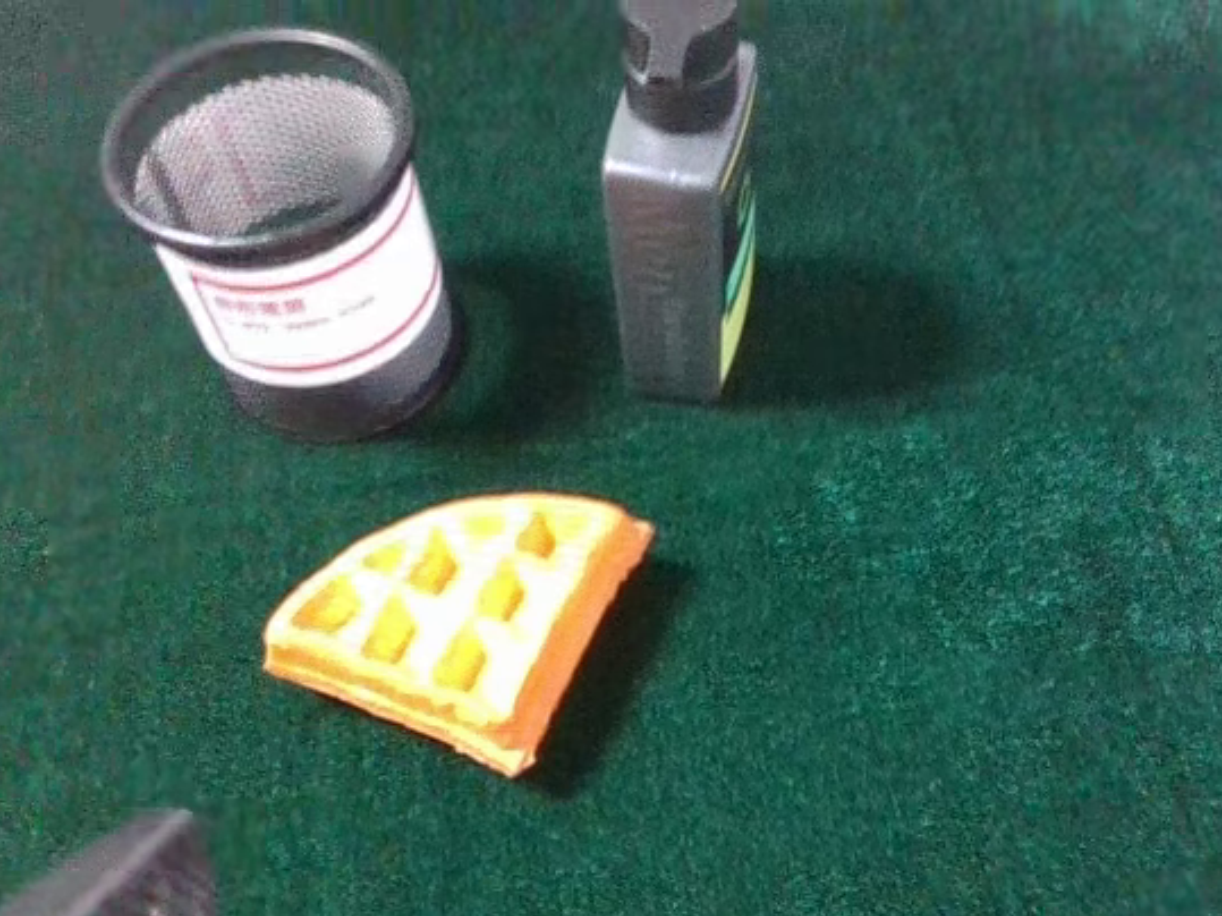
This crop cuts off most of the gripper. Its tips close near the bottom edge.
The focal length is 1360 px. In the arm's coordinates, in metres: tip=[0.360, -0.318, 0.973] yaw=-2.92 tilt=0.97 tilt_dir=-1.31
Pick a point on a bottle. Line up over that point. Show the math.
Bottle: pixel (681, 239)
Going straight down, the gripper lands: below the picture
Error right in the picture ≈ -0.016 m
Error up in the picture ≈ 0.255 m
Picture right, in the arm's axes = (cos(yaw), sin(yaw)) = (cos(-2.92), sin(-2.92)) = (-0.976, -0.220)
Picture up, in the arm's axes = (-sin(yaw), cos(yaw)) = (0.220, -0.976)
Move = error right * picture right + error up * picture up = -0.016 * (-0.976, -0.220) + 0.255 * (0.220, -0.976) = (0.072, -0.245) m
Target = tip + move = (0.360, -0.318) + (0.072, -0.245) = (0.432, -0.563) m
Distance to move = sqrt(0.072^2 + (-0.245)^2) = 0.255 m
Lined up already (within 0.02 m)? 0.255 >= 0.02, so no
